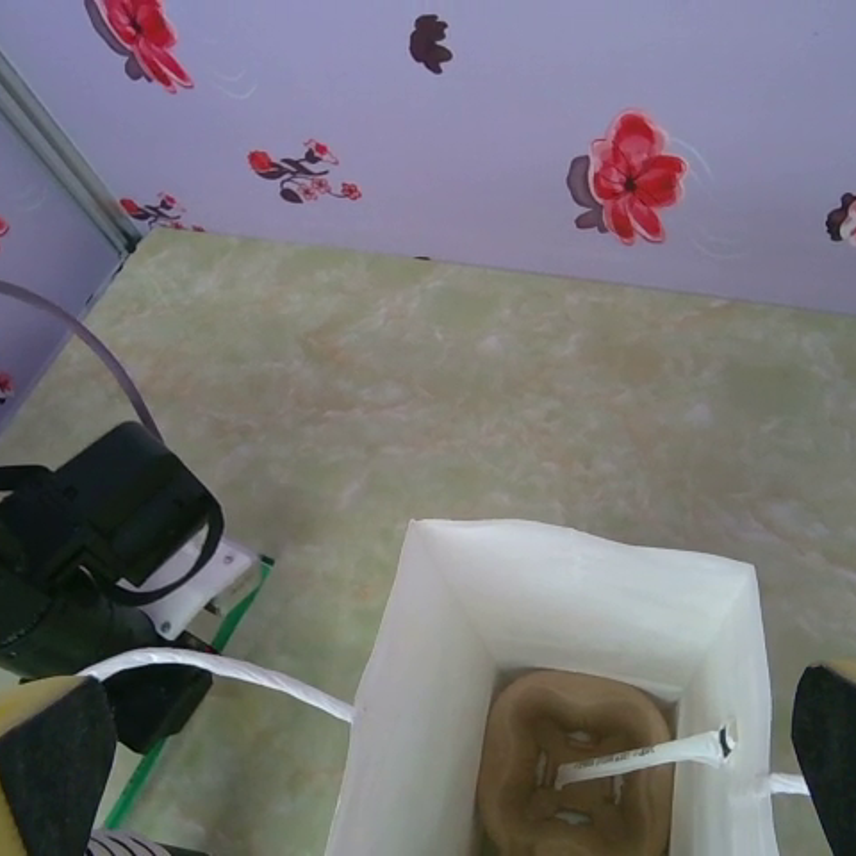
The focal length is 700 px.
- need to line the fingers up with the brown carrier at pixel <567, 769>, which way, left or right?
A: left
B: right
- B
- If I want the jaws centered on the brown carrier at pixel <567, 769> vertically in the wrist view, how far up or down do I go?
A: 26.8 cm up
B: 26.8 cm down
- B
- tcp to the brown carrier at pixel <567, 769> along the approach axis, how far
A: 9.8 cm
B: 20.7 cm
- B
